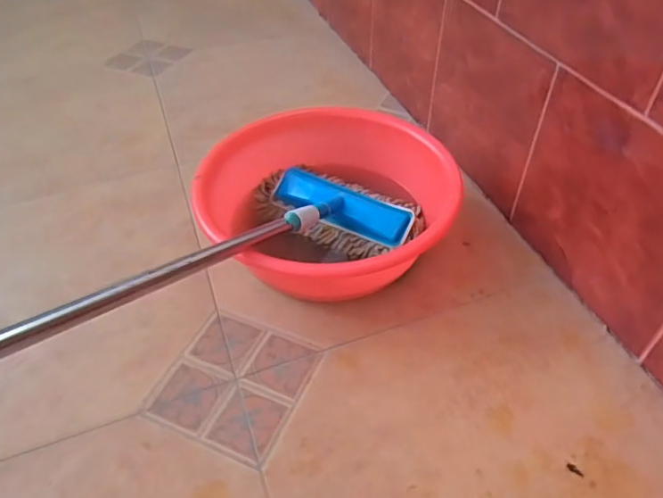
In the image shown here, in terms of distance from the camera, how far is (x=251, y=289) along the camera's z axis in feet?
2.546

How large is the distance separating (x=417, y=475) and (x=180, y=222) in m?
0.547

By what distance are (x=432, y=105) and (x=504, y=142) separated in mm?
240

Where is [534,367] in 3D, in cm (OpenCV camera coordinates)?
(26.6, 15.5, 67.1)

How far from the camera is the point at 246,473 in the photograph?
0.587 m

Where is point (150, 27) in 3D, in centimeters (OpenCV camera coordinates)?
(-48.8, -59.7, 141.5)

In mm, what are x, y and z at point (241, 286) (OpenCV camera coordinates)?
(-136, 56, 784)

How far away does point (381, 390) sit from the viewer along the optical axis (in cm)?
65.1

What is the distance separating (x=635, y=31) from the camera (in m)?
0.559

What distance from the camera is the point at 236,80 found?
120.9 centimetres

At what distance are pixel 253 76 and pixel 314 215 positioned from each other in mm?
610

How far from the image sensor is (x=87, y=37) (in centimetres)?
137.3

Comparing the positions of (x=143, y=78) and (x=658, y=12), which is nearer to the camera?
(x=658, y=12)

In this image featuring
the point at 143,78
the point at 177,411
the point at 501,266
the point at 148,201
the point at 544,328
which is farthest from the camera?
the point at 143,78

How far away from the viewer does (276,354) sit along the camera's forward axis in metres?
0.696

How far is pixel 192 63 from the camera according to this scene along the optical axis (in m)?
1.273

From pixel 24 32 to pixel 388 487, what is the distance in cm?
145.2

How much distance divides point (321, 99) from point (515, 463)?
83.9 cm

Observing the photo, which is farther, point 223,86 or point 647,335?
point 223,86

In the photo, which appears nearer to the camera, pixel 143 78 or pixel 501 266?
pixel 501 266

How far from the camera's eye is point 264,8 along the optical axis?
1.473 m

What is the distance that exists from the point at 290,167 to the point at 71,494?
0.570 meters

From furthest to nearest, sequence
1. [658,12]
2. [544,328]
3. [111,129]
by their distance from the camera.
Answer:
[111,129]
[544,328]
[658,12]
